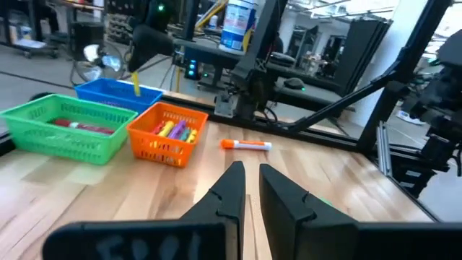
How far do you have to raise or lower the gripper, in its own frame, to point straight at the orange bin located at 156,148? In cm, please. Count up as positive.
-9.8
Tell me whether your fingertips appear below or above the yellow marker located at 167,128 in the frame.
Below
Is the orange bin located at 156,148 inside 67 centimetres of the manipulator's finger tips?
Yes
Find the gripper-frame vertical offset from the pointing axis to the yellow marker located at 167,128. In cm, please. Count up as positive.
-9.7
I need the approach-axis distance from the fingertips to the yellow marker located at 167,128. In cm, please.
34.2
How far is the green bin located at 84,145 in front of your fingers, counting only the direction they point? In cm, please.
20.8
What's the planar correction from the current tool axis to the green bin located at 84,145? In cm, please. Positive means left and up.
[22.4, -7.6]
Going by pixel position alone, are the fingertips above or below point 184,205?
Above
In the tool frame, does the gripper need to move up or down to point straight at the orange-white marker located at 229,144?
down
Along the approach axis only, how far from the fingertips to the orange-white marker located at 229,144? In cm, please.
36.3
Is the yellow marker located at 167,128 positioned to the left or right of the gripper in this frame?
left
